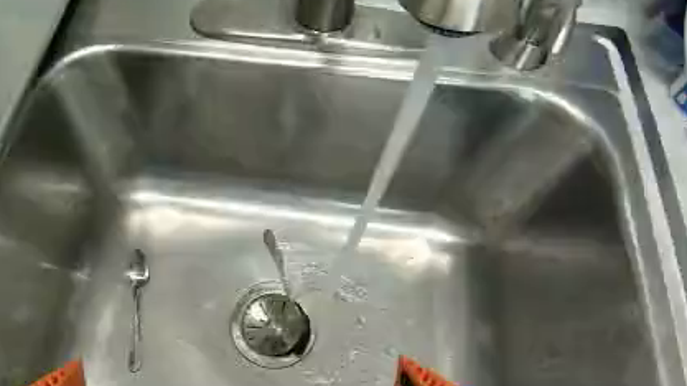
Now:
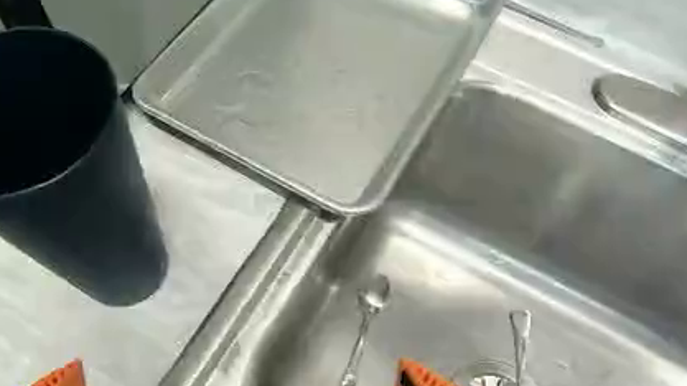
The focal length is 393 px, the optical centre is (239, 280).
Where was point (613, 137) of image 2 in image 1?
[212, 54]
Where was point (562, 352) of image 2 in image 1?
[312, 253]
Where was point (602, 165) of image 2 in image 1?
[226, 82]
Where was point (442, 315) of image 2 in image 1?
[202, 264]
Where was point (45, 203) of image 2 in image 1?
out of view
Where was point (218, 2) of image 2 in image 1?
out of view
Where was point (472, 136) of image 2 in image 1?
[123, 96]
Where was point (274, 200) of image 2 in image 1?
out of view
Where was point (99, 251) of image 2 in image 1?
out of view
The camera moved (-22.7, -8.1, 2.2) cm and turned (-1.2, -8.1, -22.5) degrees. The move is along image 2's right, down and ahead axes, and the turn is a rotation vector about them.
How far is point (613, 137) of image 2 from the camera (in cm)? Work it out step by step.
In image 1: (212, 54)
Lens distortion: too large to triangulate
Depth ≈ 35.3 cm
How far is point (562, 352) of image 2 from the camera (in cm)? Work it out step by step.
In image 1: (312, 253)
Lens distortion: small
Corrected for the turn = (312, 253) rotated by (1.2, 8.1, 22.5) degrees = (377, 286)
Shift in x = 377 - 562 = -185 px
Pixels from centre = 377 - 239 = 138 px
Depth = (focal length · move right - pixels from centre · move ahead) / shift = (393 · (-22.7) - 138 · 2.2) / (-185) = (-8921.1 - 303.6) / (-185) = -9224.7 / (-185) = 49.9 cm
